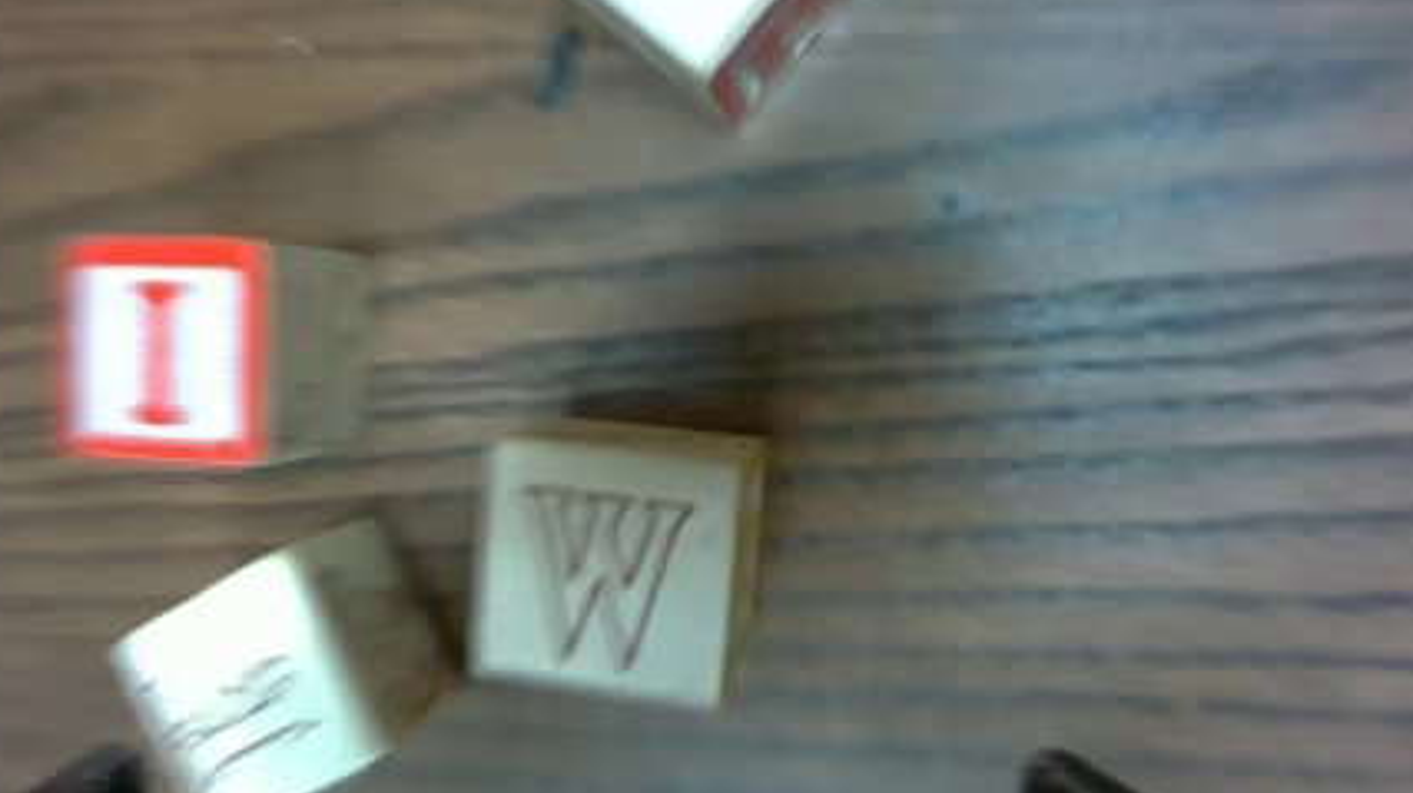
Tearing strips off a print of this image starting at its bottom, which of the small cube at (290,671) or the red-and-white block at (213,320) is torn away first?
the small cube
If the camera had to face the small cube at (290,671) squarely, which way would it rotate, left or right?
left
